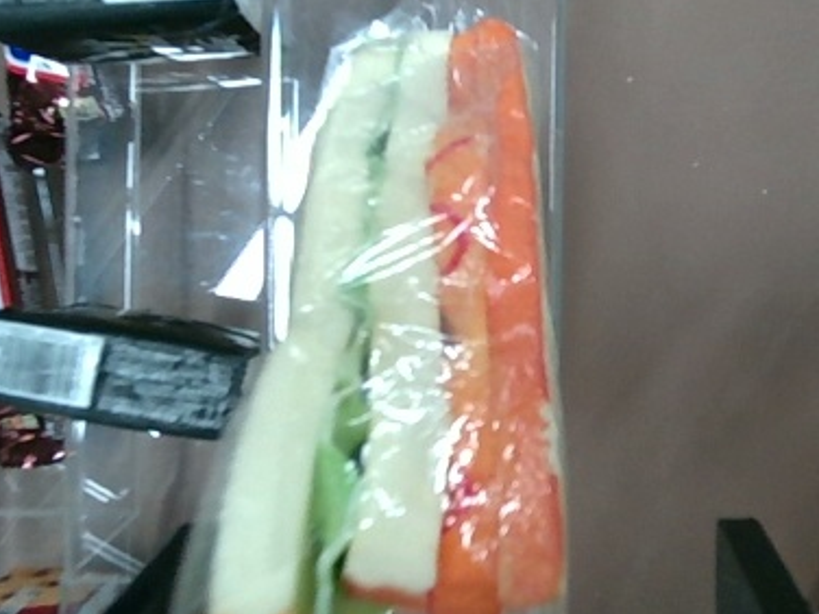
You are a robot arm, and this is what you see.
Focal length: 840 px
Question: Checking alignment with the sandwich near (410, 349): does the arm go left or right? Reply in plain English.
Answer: From the hand's current position, the sandwich near (410, 349) is to the left.

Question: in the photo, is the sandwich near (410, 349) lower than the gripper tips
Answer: No.

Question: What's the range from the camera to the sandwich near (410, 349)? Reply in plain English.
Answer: From where the picture was taken, the sandwich near (410, 349) is about 14.3 centimeters away.

